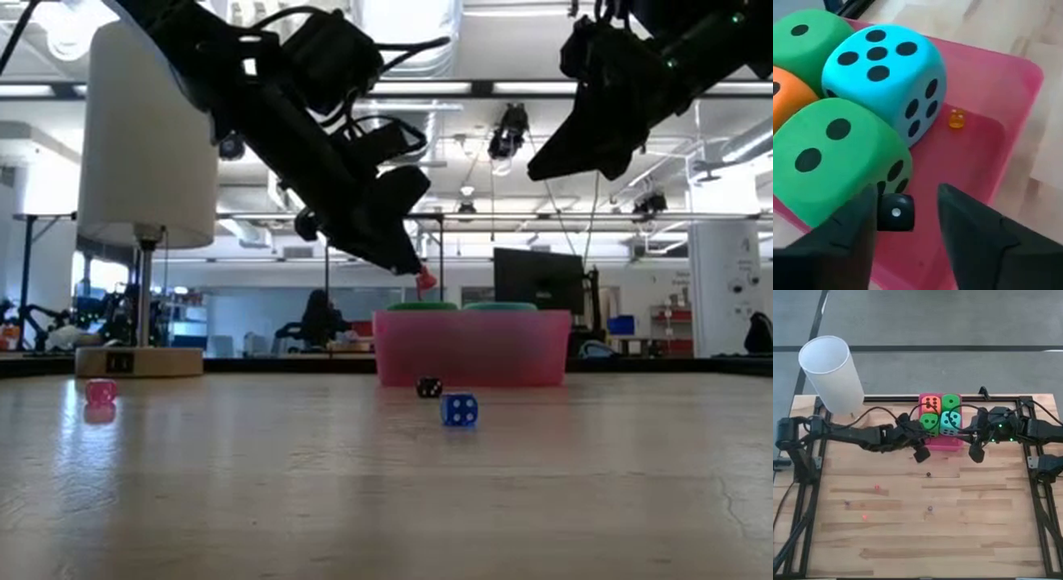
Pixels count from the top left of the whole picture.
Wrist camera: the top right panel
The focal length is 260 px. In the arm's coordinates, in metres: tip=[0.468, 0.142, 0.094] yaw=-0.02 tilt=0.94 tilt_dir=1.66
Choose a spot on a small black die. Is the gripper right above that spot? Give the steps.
Small black die: pixel (896, 213)
Going straight down, the gripper lands at: (922, 250)
Error right in the picture ≈ -0.005 m
Error up in the picture ≈ -0.012 m, ignoring height (the point only appears above the landing spot because of the viewpoint)
Picture right, in the arm's axes = (cos(yaw), sin(yaw)) = (cos(-0.02), sin(-0.02)) = (1.000, -0.020)
Picture up, in the arm's axes = (-sin(yaw), cos(yaw)) = (0.020, 1.000)
Move = error right × picture right + error up × picture up = -0.005 × (1.000, -0.020) + (-0.012) × (0.020, 1.000) = (-0.005, -0.012) m
New position = tip + move = (0.468, 0.142) + (-0.005, -0.012) = (0.463, 0.130) m
Distance to move = √((-0.005)² + (-0.012)²) = 0.013 m
Lined up (within 0.02 m)? 0.013 < 0.02, so yes
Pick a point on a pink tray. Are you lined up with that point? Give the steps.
Pink tray: pixel (1012, 89)
Going straight down, the gripper lands at: (922, 250)
Error right in the picture ≈ 0.085 m
Error up in the picture ≈ 0.113 m
Picture right, in the arm's axes = (cos(yaw), sin(yaw)) = (cos(-0.02), sin(-0.02)) = (1.000, -0.020)
Picture up, in the arm's axes = (-sin(yaw), cos(yaw)) = (0.020, 1.000)
Move = error right × picture right + error up × picture up = 0.085 × (1.000, -0.020) + 0.113 × (0.020, 1.000) = (0.087, 0.111) m
New position = tip + move = (0.468, 0.142) + (0.087, 0.111) = (0.555, 0.253) m
Distance to move = √(0.087² + 0.111²) = 0.141 m
Lined up (within 0.02 m)? 0.141 ≥ 0.02, so no
